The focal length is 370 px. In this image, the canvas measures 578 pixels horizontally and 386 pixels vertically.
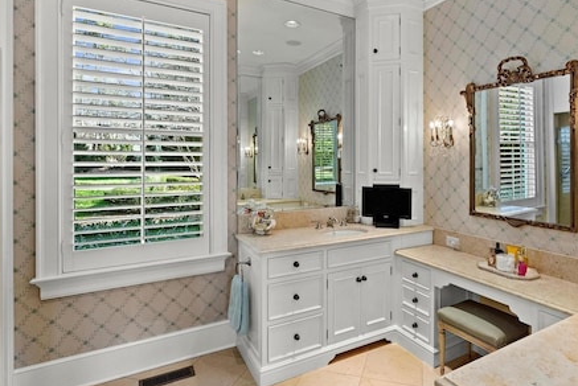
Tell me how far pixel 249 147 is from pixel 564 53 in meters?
2.28

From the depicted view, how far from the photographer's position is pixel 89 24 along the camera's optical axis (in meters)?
2.47

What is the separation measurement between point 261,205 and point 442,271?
144cm

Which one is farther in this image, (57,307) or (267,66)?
(267,66)

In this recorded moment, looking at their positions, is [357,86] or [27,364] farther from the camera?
[357,86]

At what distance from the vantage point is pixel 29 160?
2.45 meters

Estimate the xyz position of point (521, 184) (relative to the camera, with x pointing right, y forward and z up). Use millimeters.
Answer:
(1606, 2332, 59)

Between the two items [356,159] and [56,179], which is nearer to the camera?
[56,179]

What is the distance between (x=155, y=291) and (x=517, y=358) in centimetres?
234

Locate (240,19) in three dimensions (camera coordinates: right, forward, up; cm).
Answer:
(-37, 288, 139)

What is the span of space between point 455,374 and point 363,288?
5.75 ft

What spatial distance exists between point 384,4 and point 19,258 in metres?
3.20

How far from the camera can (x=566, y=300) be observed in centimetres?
180

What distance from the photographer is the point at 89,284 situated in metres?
2.60

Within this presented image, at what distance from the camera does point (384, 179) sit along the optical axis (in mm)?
3144

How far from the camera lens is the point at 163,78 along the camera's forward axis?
2.66 meters

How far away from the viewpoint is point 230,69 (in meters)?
2.85

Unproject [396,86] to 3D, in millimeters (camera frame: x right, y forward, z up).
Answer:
(941, 3030, 933)

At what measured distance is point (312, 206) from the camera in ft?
10.8

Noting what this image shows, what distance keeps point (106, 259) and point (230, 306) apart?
87 centimetres

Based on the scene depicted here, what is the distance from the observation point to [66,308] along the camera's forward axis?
2599mm
